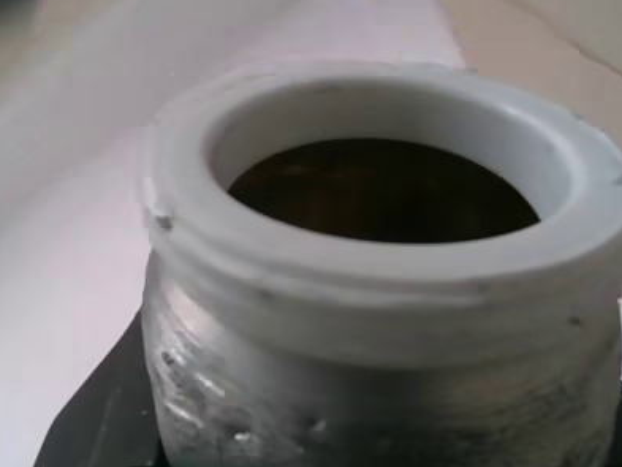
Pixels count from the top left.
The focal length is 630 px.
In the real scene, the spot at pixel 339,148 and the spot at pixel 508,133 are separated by 1.7 centimeters, point to point.
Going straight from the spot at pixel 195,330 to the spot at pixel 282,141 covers 2.2 centimeters.
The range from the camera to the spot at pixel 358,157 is 6.8 centimeters.
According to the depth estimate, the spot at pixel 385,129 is 6.6 centimeters from the camera.
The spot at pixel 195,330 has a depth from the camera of 5.4 centimeters.
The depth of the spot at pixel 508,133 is 6.3 centimeters.
